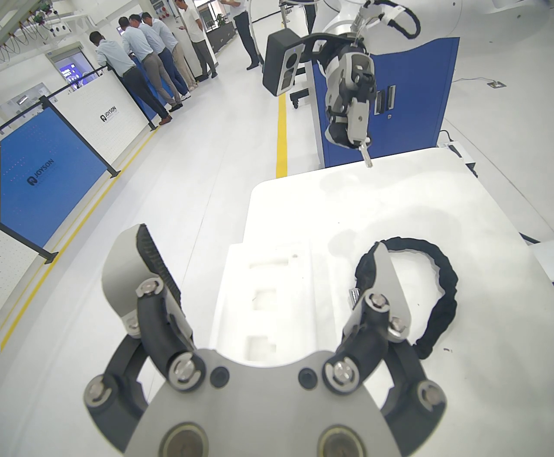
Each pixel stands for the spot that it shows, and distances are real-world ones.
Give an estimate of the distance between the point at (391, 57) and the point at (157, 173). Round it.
259 centimetres
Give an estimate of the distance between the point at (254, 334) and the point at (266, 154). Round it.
189 centimetres
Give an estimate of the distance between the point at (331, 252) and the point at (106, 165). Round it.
357 centimetres
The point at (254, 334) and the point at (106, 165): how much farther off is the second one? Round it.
250 centimetres
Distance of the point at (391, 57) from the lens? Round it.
83 centimetres
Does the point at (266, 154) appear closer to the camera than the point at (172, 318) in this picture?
nope
